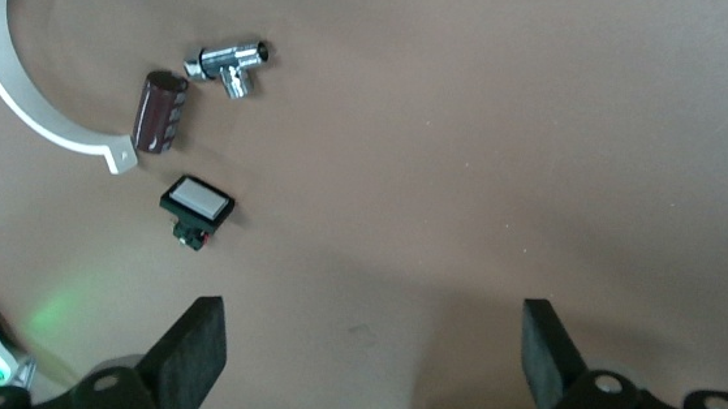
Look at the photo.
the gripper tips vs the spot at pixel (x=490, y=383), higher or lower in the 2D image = higher
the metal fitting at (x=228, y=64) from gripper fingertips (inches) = 9.8
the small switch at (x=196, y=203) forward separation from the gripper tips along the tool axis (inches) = 9.5
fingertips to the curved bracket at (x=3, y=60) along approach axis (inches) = 9.8
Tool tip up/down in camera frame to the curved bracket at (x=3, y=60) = up
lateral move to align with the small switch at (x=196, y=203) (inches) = left 6.3
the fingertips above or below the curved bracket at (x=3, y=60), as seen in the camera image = below
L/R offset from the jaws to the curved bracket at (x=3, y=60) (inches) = left 12.4
